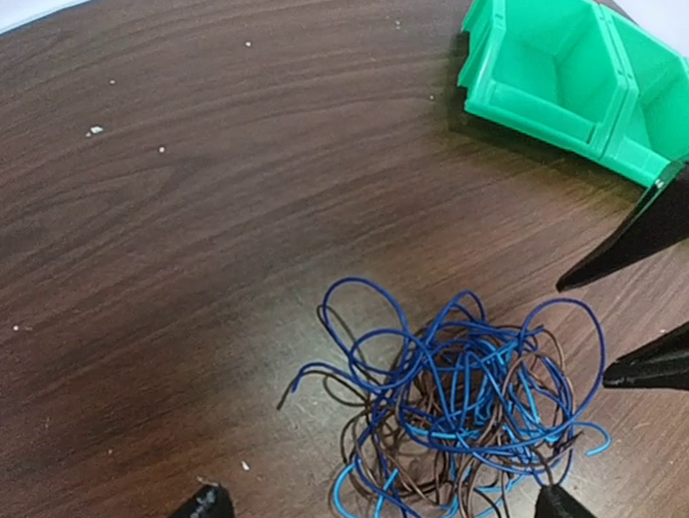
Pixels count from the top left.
The camera is separated from the spot at pixel (177, 22) by three hundred thirty-two millimetres.
The camera is separated from the spot at pixel (581, 145) by three hundred twelve millimetres.
The camera is separated from the spot at pixel (475, 389) by two hundred thirty-eight millimetres.
